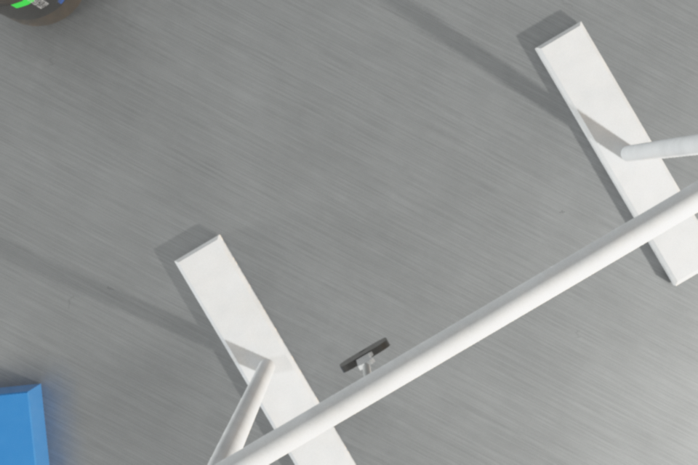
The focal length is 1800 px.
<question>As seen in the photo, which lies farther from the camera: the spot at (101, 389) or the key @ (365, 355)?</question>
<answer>The spot at (101, 389).</answer>
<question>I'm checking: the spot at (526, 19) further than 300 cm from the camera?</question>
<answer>No.</answer>
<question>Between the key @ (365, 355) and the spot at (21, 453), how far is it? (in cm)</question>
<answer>About 34.0 cm.</answer>
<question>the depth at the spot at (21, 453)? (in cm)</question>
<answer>About 101.1 cm.</answer>
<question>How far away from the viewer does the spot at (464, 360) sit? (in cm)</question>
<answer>About 105.2 cm.</answer>
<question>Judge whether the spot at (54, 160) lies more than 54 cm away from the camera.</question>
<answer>Yes.</answer>
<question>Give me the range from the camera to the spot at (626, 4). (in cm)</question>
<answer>About 104.8 cm.</answer>
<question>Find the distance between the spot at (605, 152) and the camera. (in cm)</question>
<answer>About 103.8 cm.</answer>
